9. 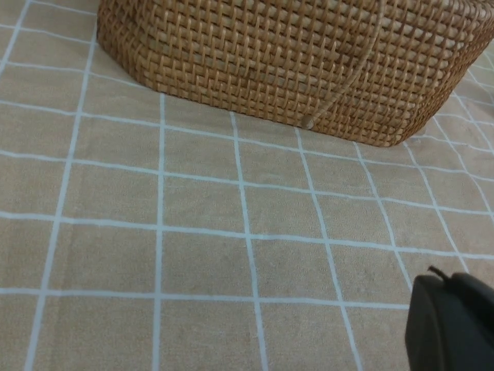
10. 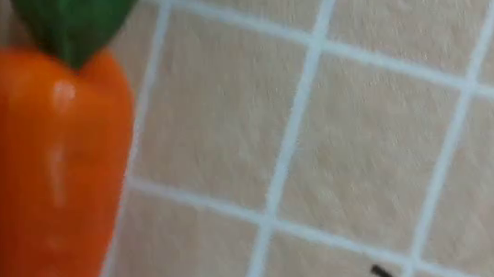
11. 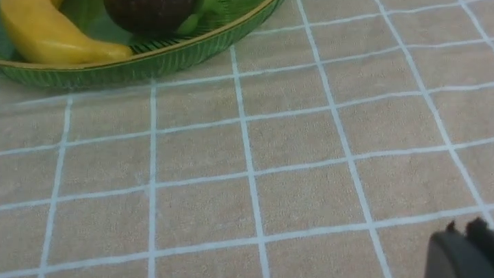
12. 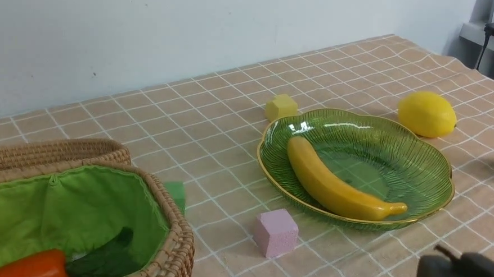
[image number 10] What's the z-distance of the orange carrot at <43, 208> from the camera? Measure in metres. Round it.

0.20

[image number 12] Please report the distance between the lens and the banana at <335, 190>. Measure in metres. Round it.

0.60

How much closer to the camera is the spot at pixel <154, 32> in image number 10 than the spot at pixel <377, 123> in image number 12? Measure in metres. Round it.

0.53

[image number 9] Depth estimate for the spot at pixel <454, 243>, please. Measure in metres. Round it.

0.30

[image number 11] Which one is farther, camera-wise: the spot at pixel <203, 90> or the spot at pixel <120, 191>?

spot at pixel <203, 90>

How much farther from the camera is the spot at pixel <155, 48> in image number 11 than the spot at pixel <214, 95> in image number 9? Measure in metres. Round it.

0.07

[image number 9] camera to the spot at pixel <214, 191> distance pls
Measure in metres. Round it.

0.27

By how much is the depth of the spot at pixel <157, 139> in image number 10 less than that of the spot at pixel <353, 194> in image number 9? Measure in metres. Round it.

0.08

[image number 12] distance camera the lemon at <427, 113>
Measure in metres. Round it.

0.78

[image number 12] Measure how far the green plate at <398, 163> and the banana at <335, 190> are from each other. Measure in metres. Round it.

0.15

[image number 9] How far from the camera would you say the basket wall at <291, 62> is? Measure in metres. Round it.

0.29

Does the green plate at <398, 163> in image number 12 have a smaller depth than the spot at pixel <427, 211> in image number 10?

no

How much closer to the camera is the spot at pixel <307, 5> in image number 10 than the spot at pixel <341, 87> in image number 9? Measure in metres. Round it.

0.09

